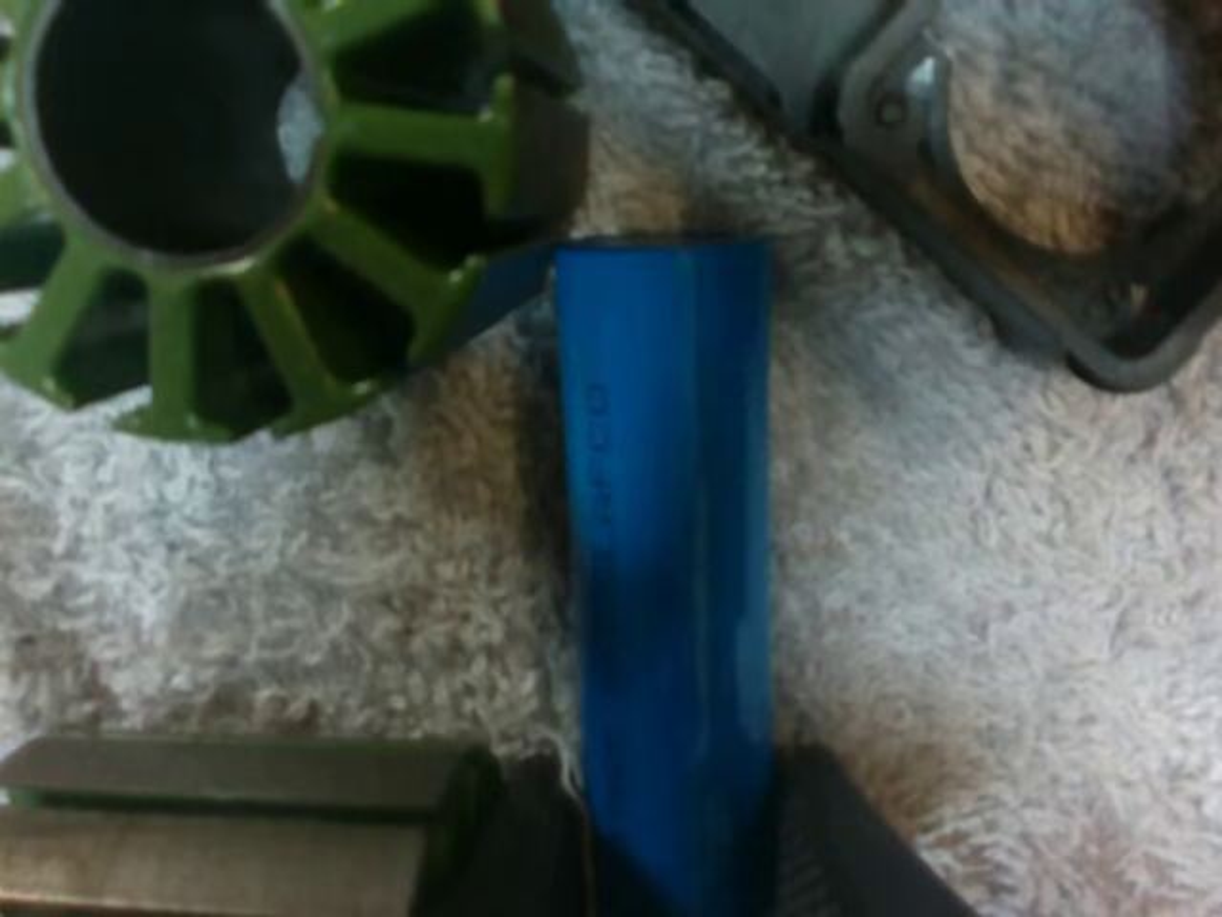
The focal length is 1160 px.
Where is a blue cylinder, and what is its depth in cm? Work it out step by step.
Pixel: (663, 323)
Opposite edges: (577, 581), (766, 579)
Apparent size = √((766 − 577)² + (581 − 579)²) = 189 px
Physical size ≈ 1.3 cm
Distance = focal length × physical size / apparent size = 1160 × 1.3 / 189 = 8.0 cm
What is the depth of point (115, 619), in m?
0.112
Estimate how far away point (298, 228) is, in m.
0.067
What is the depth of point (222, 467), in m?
0.107
